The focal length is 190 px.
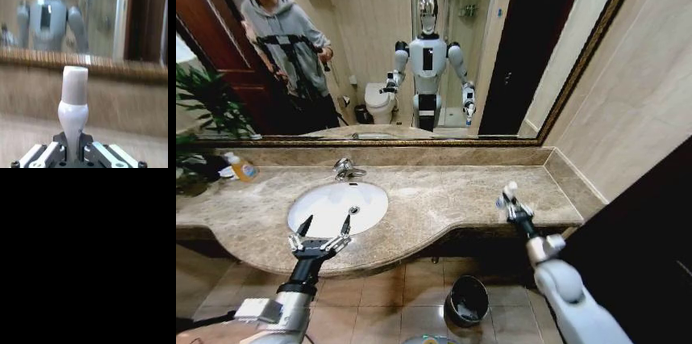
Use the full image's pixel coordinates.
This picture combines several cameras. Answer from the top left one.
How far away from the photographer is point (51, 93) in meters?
0.618

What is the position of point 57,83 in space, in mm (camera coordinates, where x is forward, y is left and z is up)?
(612, 86, 1)

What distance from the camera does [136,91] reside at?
24.37 inches

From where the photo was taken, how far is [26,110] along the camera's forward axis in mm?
621

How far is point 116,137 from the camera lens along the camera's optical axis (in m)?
0.598

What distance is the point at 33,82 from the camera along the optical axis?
61.7 cm

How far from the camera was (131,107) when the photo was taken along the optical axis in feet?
2.040

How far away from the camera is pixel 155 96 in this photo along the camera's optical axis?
62.1cm

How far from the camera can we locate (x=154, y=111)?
0.623m

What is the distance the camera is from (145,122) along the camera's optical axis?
62.4cm

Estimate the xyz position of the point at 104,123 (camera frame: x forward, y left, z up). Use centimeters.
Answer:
(62.3, -6.4, -9.6)
